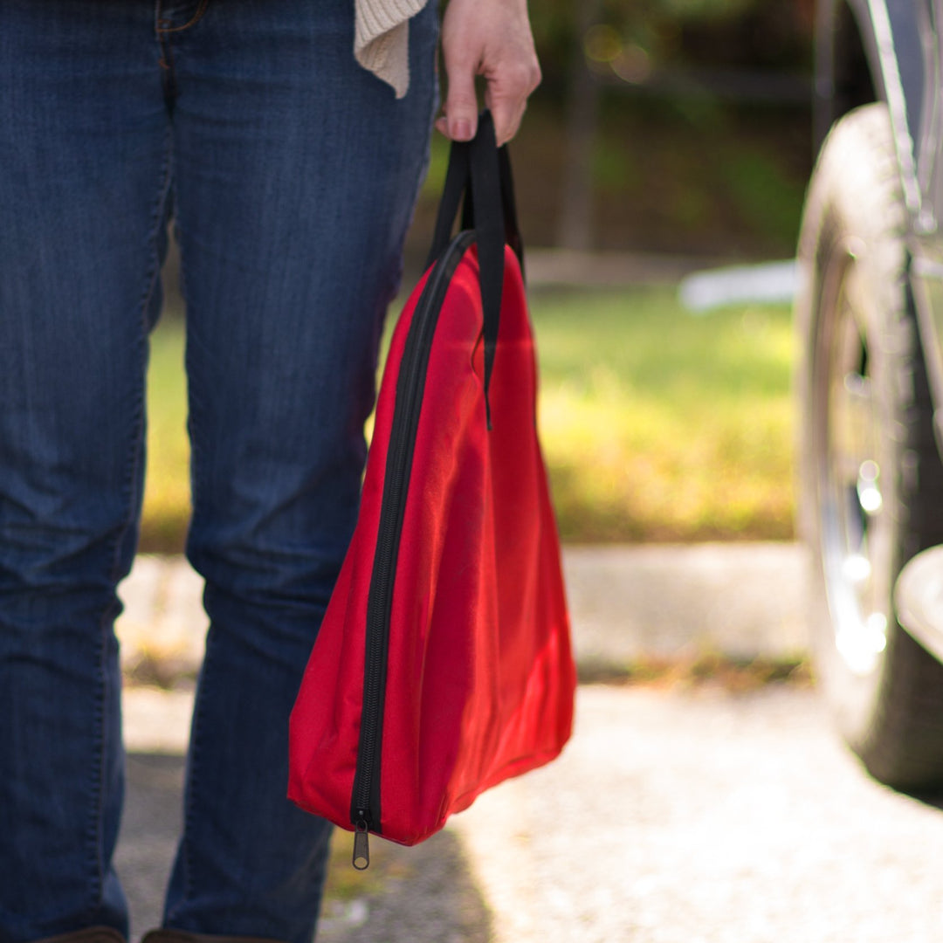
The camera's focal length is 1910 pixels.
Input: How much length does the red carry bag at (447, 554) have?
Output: Approx. 1.9 ft.
